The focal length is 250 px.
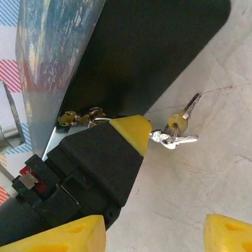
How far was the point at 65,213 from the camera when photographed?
0.144 metres

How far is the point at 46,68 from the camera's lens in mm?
217

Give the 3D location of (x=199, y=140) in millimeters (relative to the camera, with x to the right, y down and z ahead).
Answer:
(56, 11, 187)

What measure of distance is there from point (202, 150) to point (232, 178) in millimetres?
31

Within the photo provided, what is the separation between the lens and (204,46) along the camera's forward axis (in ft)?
0.575

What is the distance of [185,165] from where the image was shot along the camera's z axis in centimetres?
20.3

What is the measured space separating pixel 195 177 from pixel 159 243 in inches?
3.68

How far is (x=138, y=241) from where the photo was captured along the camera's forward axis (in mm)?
278

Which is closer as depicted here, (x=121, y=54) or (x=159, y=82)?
(x=121, y=54)

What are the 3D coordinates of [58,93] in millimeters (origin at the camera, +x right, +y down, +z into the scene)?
(-48, -24, 189)

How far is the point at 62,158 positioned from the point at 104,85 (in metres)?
0.056

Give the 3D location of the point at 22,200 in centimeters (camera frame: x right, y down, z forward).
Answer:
(-6.1, 4.4, 15.4)

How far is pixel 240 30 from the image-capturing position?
0.494 ft

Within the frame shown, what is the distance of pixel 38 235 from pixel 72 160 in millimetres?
84

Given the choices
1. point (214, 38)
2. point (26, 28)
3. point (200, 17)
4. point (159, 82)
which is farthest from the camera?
point (26, 28)

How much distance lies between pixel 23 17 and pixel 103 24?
19.7 cm

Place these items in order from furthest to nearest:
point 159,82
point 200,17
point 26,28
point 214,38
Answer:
point 26,28 → point 159,82 → point 214,38 → point 200,17

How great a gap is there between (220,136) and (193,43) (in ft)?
0.215

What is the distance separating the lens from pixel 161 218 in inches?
9.30

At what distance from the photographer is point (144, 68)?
0.174m

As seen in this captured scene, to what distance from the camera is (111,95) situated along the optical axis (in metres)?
0.191

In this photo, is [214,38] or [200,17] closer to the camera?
[200,17]
